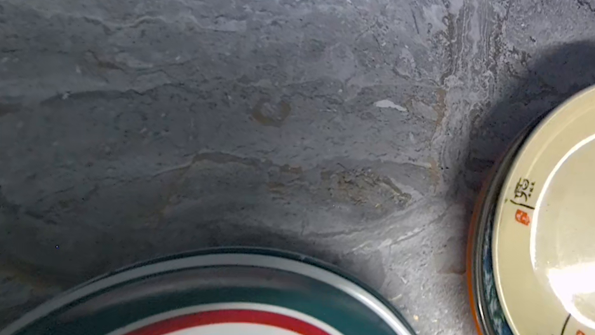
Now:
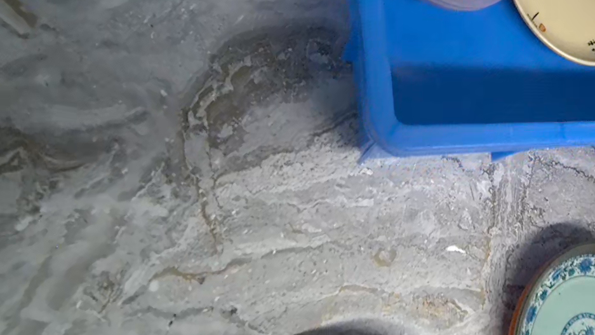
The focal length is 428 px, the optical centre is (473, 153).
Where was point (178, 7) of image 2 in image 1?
out of view
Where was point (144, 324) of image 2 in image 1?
out of view
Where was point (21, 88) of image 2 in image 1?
out of view
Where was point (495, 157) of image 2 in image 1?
out of view
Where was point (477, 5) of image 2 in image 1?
out of view
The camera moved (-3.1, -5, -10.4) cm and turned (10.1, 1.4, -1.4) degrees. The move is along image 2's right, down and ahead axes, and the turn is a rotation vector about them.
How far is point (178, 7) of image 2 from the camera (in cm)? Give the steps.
In image 1: out of view, so can't triangulate
Estimated depth ≈ 25.6 cm
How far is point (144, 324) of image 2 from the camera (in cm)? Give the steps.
In image 1: out of view, so can't triangulate
Estimated depth ≈ 22.2 cm
